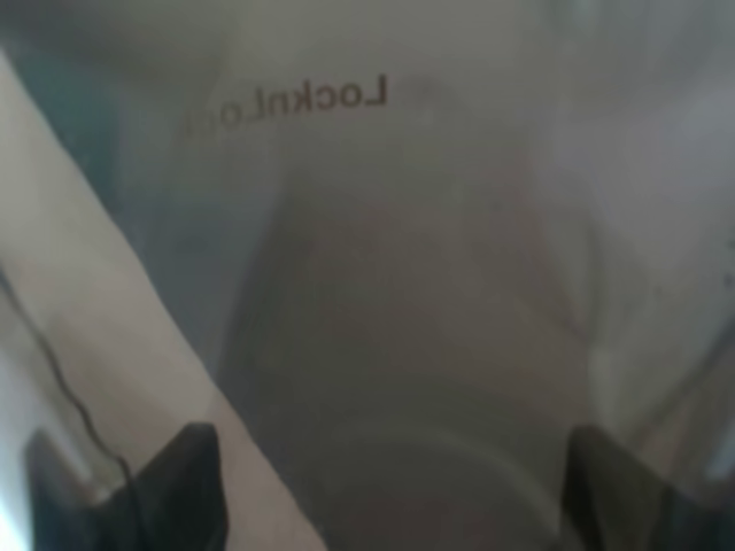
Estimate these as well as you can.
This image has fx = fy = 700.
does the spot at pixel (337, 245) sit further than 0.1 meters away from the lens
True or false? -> true
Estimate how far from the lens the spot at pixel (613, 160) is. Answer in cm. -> 22.5
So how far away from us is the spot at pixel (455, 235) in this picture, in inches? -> 8.8
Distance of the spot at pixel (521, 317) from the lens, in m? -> 0.220
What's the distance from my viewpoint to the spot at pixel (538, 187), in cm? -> 22.6
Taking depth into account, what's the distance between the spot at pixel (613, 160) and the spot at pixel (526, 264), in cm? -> 4.4
